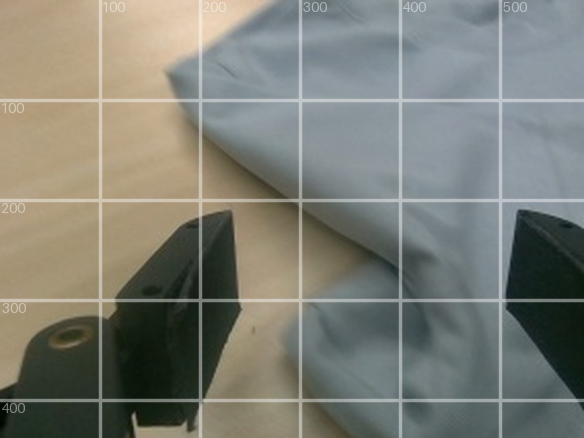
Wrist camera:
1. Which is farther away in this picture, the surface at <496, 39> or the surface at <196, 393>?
The surface at <496, 39>.
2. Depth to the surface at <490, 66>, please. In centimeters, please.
Approximately 19.9 centimetres.
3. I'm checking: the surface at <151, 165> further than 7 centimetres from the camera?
Yes.
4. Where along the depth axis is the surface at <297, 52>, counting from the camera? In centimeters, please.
Approximately 19.1 centimetres.
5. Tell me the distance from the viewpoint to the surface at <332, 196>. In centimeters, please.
Approximately 12.5 centimetres.
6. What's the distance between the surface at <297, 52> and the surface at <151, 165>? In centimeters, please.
Approximately 7.8 centimetres.
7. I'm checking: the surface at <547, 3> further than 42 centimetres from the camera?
No.
